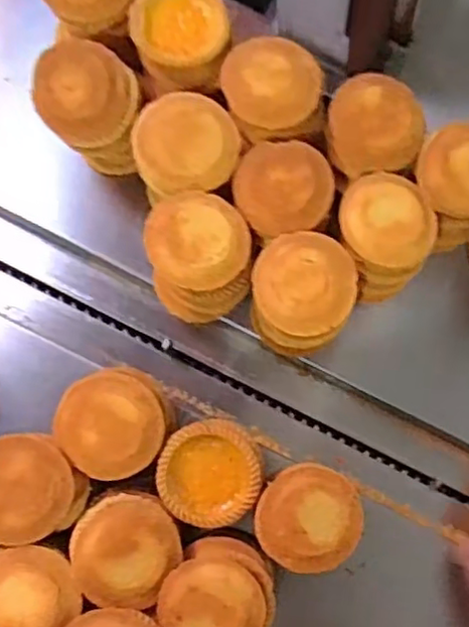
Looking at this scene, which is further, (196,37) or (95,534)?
(196,37)

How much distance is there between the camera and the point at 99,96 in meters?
0.525

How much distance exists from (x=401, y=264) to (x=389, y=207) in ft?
0.135

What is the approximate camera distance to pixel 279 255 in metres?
0.474

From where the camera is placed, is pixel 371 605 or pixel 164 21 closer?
pixel 164 21

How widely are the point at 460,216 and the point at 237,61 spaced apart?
19.9cm

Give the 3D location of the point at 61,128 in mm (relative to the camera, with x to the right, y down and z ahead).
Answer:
(-118, -125, 527)

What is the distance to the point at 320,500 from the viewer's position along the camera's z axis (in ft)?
1.388

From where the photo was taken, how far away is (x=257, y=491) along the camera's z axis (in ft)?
1.441

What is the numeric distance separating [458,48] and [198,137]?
1322mm

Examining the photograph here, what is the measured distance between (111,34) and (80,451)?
0.323 meters

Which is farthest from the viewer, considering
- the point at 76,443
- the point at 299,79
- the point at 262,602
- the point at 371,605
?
the point at 371,605

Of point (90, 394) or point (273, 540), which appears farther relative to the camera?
point (90, 394)

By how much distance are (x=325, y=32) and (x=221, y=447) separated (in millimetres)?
1178

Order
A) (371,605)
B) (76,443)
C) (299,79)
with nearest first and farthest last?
(76,443) → (299,79) → (371,605)

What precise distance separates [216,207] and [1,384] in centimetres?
23.8

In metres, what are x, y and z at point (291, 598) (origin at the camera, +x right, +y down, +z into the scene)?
(0.069, 0.364, 0.775)

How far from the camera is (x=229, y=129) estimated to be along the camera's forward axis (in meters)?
0.515

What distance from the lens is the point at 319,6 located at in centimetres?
138.0

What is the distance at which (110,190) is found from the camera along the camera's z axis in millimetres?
674

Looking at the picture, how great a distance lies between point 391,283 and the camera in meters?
0.507

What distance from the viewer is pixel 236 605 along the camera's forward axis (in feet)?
1.333

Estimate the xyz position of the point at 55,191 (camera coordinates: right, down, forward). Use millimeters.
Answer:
(-163, -107, 682)
